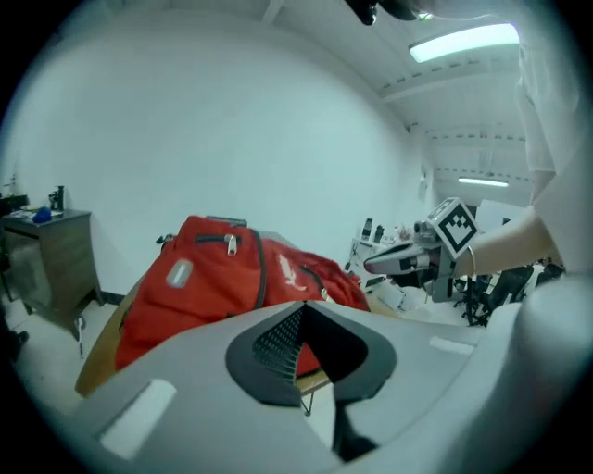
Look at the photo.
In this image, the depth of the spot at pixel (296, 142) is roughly 97.0 centimetres.
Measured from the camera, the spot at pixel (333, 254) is 146.1 centimetres away.
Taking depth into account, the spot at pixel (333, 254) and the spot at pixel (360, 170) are 96.0 centimetres apart.
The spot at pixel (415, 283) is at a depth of 21.1 centimetres.
